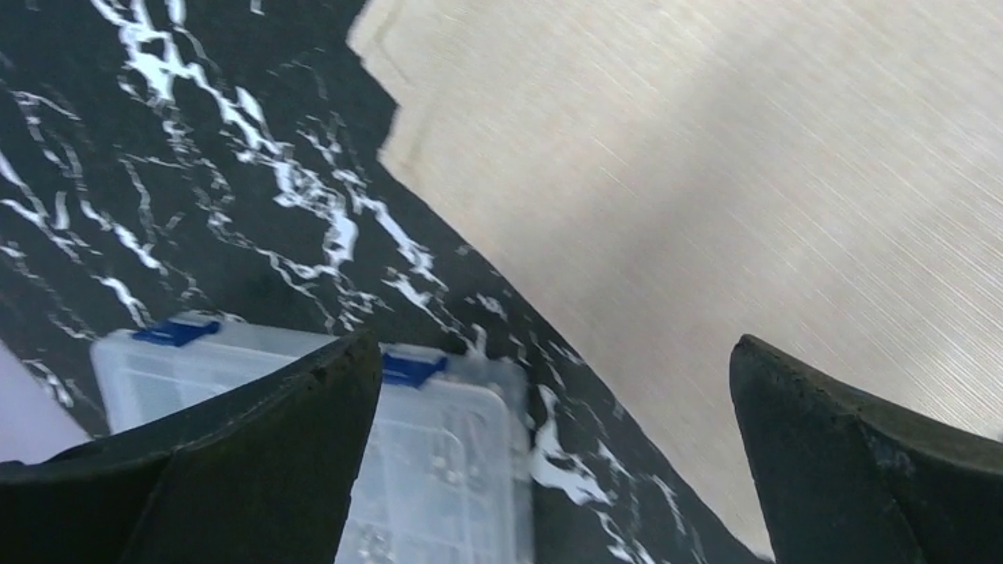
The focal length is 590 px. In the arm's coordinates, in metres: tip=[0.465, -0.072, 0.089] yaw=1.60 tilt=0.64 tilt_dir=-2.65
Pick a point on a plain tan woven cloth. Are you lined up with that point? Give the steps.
Plain tan woven cloth: at (783, 139)
Going straight down, the gripper lands at: (620, 261)
Gap right in the picture ≈ 0.051 m
Gap up in the picture ≈ 0.046 m
Picture right, in the arm's axes = (cos(yaw), sin(yaw)) = (cos(1.60), sin(1.60)) = (-0.029, 1.000)
Picture up, in the arm's axes = (-sin(yaw), cos(yaw)) = (-1.000, -0.029)
Move = gap right × picture right + gap up × picture up = 0.051 × (-0.029, 1.000) + 0.046 × (-1.000, -0.029) = (-0.047, 0.050) m
Target = tip + move = (0.465, -0.072) + (-0.047, 0.050) = (0.418, -0.022) m
Length of the move = √((-0.047)² + 0.050²) = 0.069 m
Lined up (within 0.02 m)? 0.069 ≥ 0.02, so no
